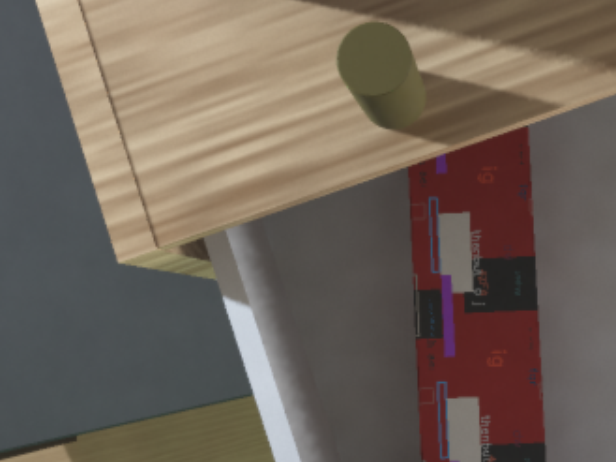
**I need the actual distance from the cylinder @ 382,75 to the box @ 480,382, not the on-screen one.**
18.3 centimetres

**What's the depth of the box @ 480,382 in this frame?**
54.8 centimetres

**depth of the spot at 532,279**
54.8 centimetres

